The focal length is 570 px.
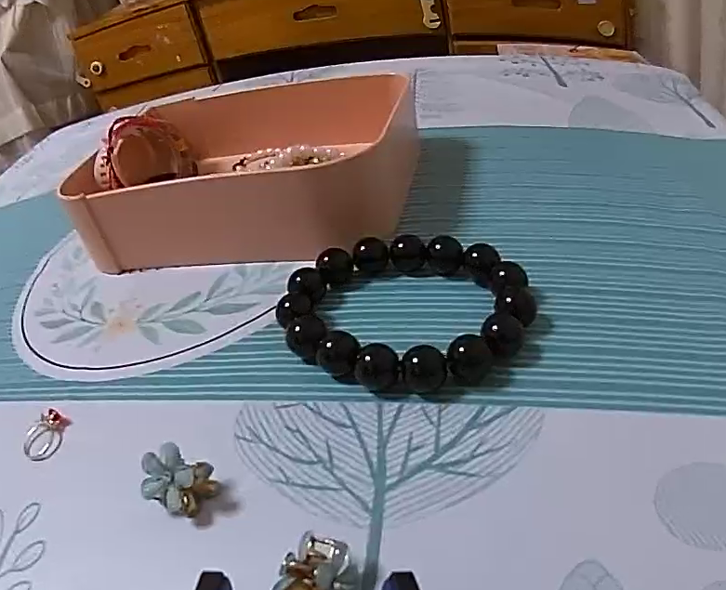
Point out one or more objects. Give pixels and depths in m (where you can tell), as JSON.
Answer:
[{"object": "red stone", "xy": [48, 435], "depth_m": 0.197}, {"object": "black bead bracelet", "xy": [406, 314]}, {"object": "blue flower earring", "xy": [313, 574], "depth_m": 0.128}]

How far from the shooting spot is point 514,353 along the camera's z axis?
192 millimetres

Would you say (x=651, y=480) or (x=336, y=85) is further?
(x=336, y=85)

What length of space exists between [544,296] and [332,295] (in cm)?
8.5

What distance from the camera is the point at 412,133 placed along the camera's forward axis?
0.302 m

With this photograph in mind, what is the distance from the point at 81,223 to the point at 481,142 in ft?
0.750

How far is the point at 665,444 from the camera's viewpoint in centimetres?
15.4

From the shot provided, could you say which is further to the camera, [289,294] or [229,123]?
[229,123]

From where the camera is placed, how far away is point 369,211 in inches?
9.71

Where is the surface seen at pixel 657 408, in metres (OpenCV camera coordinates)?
(0.097, 0.031, 0.165)

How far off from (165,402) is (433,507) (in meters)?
0.109

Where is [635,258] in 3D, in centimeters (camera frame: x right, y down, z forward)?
(11.7, -2.1, 22.7)

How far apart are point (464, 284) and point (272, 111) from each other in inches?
7.49

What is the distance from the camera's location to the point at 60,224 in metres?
0.361

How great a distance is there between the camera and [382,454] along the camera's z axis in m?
0.167

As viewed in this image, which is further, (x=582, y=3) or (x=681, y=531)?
(x=582, y=3)

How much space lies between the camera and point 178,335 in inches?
9.08

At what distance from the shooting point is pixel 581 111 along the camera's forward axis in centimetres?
36.1
